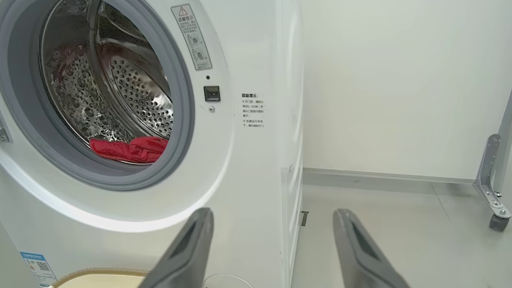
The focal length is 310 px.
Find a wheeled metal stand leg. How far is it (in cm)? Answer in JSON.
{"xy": [501, 215], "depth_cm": 80.3}
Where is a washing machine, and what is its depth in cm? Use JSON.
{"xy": [37, 60], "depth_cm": 49.1}
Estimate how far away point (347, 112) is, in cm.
91.2
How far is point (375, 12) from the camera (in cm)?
76.4
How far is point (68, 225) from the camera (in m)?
0.551
